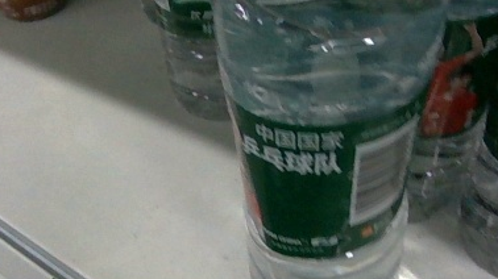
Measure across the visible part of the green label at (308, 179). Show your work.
Actual span ~ 4.7 cm
Edges: (243, 183), (405, 174)
Span in the image = sqrt((405 - 243)**2 + (183 - 174)**2) = 162 px
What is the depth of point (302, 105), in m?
0.123
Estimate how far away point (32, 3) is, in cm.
41.3
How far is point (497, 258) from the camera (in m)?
0.225
